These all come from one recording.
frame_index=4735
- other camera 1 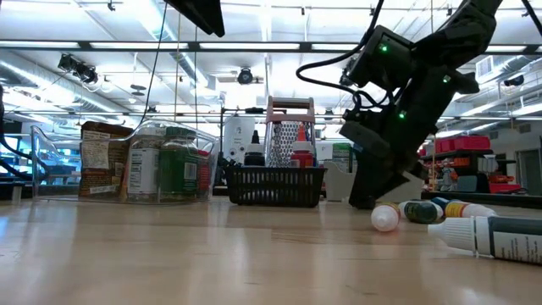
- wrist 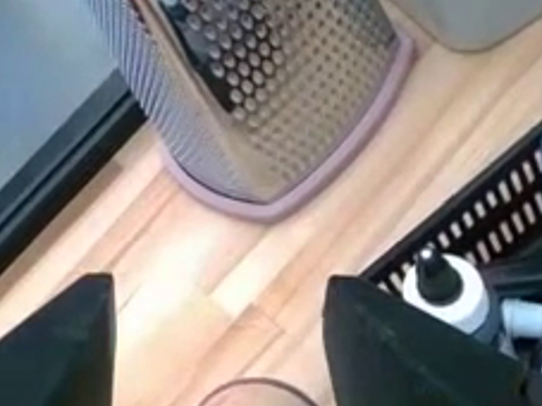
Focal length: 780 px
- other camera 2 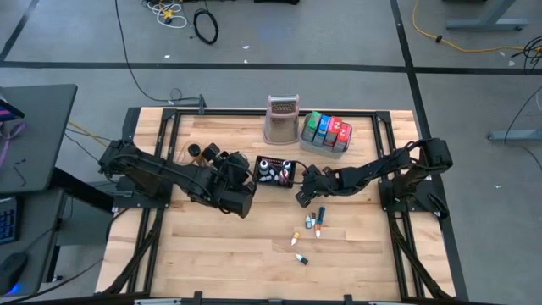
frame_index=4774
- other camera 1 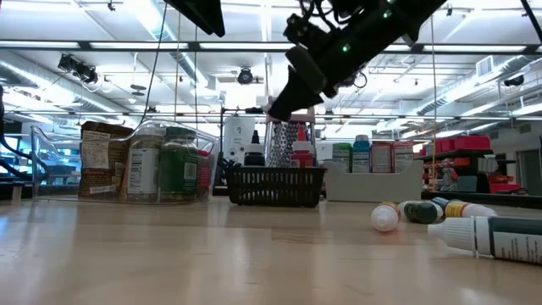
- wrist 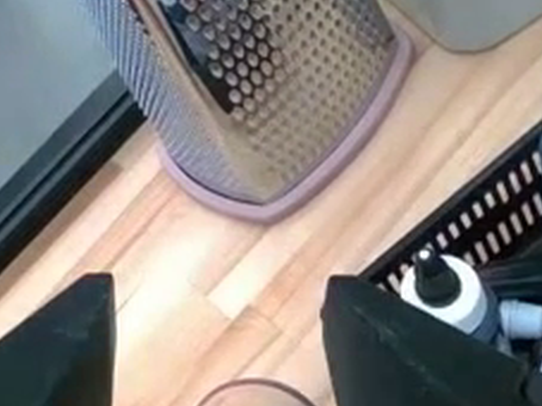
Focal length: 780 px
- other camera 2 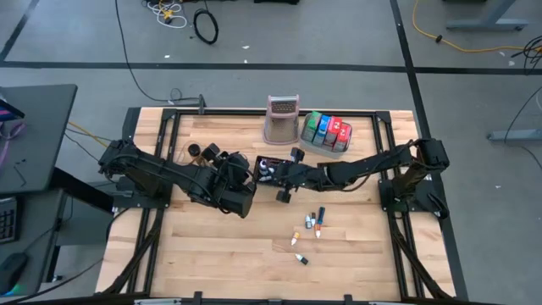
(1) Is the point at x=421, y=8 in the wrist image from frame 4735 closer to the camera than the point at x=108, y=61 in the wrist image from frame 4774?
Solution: yes
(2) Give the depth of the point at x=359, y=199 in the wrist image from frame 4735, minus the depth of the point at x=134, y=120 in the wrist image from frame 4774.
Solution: -0.077 metres
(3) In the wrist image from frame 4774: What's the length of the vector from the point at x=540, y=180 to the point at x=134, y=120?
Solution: around 0.257 metres
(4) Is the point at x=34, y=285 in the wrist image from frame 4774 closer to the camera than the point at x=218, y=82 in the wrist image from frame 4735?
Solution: no
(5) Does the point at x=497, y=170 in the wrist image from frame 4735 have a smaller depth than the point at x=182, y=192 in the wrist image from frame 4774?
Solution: yes
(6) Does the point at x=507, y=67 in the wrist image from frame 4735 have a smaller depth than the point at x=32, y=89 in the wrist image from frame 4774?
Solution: yes
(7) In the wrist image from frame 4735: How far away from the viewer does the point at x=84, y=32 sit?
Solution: around 2.000 metres
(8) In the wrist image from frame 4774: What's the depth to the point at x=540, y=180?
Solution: around 0.371 metres
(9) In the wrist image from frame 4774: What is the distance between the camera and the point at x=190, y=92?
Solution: around 0.371 metres
